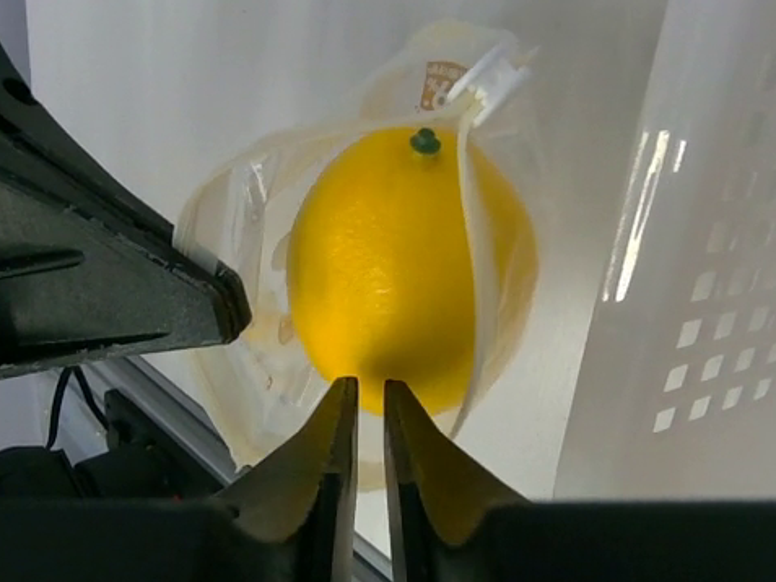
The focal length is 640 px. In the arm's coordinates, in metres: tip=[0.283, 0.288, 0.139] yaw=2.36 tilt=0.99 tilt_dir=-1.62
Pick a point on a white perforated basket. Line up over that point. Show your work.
White perforated basket: at (736, 360)
Going straight down, the gripper lands at: (370, 391)
Offset right in the image ≈ 0.059 m
Offset up in the image ≈ 0.007 m
Image right, in the arm's axes = (cos(yaw), sin(yaw)) = (cos(2.36), sin(2.36)) = (-0.710, 0.704)
Image up, in the arm's axes = (-sin(yaw), cos(yaw)) = (-0.704, -0.710)
Move = offset right · image right + offset up · image up = 0.059 · (-0.710, 0.704) + 0.007 · (-0.704, -0.710) = (-0.047, 0.037) m
Target = tip + move = (0.283, 0.288) + (-0.047, 0.037) = (0.236, 0.325) m
Distance to move = √((-0.047)² + 0.037²) = 0.060 m
Lined up already (within 0.02 m)? 0.060 ≥ 0.02, so no
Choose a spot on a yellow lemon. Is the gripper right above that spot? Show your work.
Yellow lemon: at (378, 254)
Going straight down, the gripper lands at: (370, 391)
Offset right in the image ≈ 0.005 m
Offset up in the image ≈ 0.033 m
Image right, in the arm's axes = (cos(yaw), sin(yaw)) = (cos(2.36), sin(2.36)) = (-0.710, 0.704)
Image up, in the arm's axes = (-sin(yaw), cos(yaw)) = (-0.704, -0.710)
Move = offset right · image right + offset up · image up = 0.005 · (-0.710, 0.704) + 0.033 · (-0.704, -0.710) = (-0.027, -0.020) m
Target = tip + move = (0.283, 0.288) + (-0.027, -0.020) = (0.256, 0.268) m
Distance to move = √((-0.027)² + (-0.020)²) = 0.034 m
Lined up (within 0.02 m)? 0.034 ≥ 0.02, so no
